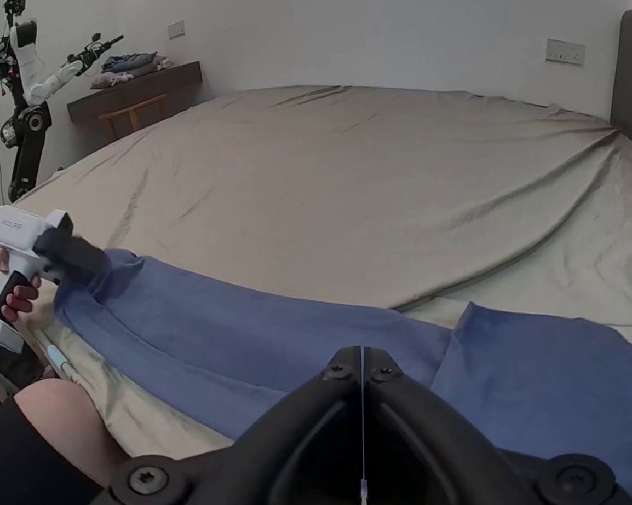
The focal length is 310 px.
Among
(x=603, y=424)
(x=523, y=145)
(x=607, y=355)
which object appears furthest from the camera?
(x=523, y=145)

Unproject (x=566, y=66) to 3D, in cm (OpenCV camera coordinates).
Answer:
(100.0, -74.8, 81.8)

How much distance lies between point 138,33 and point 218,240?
2350 millimetres

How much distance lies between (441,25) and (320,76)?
641 millimetres

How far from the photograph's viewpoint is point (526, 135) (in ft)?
2.158

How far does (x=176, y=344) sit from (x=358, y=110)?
919mm

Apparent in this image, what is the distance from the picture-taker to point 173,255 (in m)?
0.436

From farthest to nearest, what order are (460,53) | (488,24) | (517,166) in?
(460,53) → (488,24) → (517,166)

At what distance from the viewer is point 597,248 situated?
1.010 ft

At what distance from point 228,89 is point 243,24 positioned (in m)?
0.415

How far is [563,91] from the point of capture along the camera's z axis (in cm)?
88.5

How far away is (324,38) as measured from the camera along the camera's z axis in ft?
4.104

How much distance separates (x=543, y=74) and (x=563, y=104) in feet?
0.518

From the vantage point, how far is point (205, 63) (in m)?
1.631

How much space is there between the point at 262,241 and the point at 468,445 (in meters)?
0.404

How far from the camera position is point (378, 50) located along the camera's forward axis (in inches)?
46.51

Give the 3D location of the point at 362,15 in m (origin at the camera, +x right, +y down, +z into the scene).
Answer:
(0.174, -1.052, 1.100)

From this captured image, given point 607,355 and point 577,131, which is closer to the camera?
point 607,355

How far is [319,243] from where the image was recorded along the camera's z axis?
415 mm

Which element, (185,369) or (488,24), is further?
(488,24)

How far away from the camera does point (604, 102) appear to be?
2.632 ft

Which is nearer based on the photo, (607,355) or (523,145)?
(607,355)

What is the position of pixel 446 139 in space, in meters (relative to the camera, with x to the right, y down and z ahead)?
(0.311, -0.272, 0.671)
